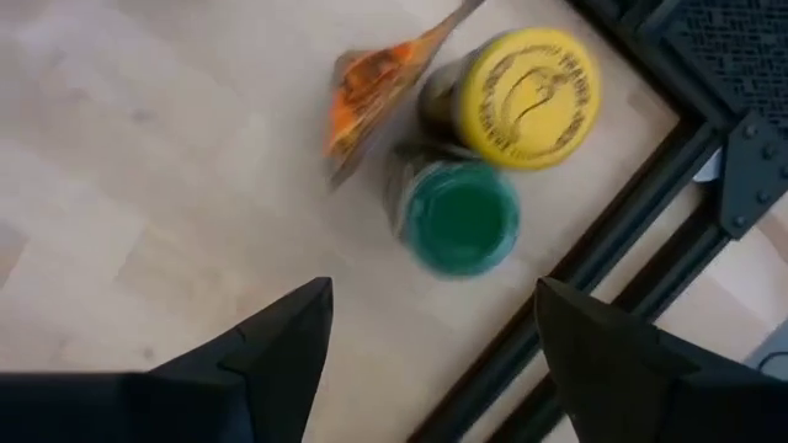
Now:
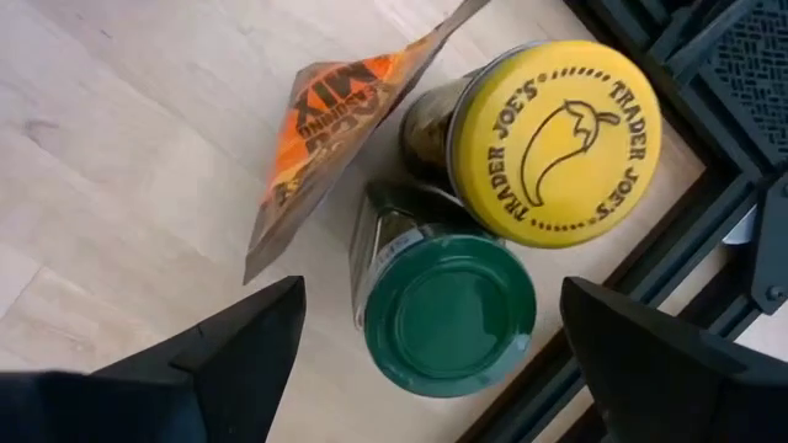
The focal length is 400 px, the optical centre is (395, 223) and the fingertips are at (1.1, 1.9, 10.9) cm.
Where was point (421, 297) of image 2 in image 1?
[441, 203]
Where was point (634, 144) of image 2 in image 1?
[581, 95]
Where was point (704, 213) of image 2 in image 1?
[677, 156]
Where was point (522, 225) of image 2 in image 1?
[505, 154]
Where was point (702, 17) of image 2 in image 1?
out of view
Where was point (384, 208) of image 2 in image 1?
[409, 157]
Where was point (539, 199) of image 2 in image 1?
[517, 136]
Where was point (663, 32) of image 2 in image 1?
[631, 5]
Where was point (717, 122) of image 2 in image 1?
[681, 77]
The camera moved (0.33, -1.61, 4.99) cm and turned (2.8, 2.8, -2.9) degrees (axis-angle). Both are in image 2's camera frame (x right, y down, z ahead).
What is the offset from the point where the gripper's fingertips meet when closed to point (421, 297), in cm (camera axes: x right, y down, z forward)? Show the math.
Match in image 1: (441, 203)
Lens distortion: small
With the camera's turn undone = (441, 203) rotated by (-2.8, -2.8, 2.9) degrees = (422, 224)
Parallax in y = 224 − 297 = -73 px
Pixels from centre = 224 − 223 = 1 px
Depth = (focal length × move down − pixels from centre × move ahead) / parallax = (400 × (-1.61) − 1 × 4.99) / (-73) = (-644 − 4.99) / (-73) = -648.99 / (-73) = 8.9 cm
Right of the camera = (x − centre x) × depth / focal length = (421 − 395) × 8.9 / 400 = 0.6 cm
Down from the camera = (y − centre y) × depth / focal length = (297 − 223) × 8.9 / 400 = 1.6 cm
From the fingertips = (right, down, depth) − fingertips = (0.6, 1.6, 8.9) − (1.1, 1.9, 10.9) = (-0.5, -0.3, -2.0) cm
Is that point where the fingertips would close? yes
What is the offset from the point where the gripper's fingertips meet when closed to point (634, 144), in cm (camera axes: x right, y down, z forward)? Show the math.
Match in image 1: (581, 95)
Lens distortion: small
With the camera's turn undone = (581, 95) rotated by (-2.8, -2.8, 2.9) degrees = (561, 127)
Parallax in x = 561 − 634 = -73 px
Pixels from centre = 561 − 395 = 166 px
Depth = (focal length × move right − pixels from centre × move ahead) / parallax = (400 × 0.33 − 166 × 4.99) / (-73) = (132 − 828.34) / (-73) = -696.34 / (-73) = 9.5 cm
Right of the camera = (x − centre x) × depth / focal length = (634 − 395) × 9.5 / 400 = 5.7 cm
Down from the camera = (y − centre y) × depth / focal length = (144 − 223) × 9.5 / 400 = -1.9 cm
From the fingertips = (right, down, depth) − fingertips = (5.7, -1.9, 9.5) − (1.1, 1.9, 10.9) = (4.6, -3.8, -1.4) cm
Is that point where the fingertips would close? no
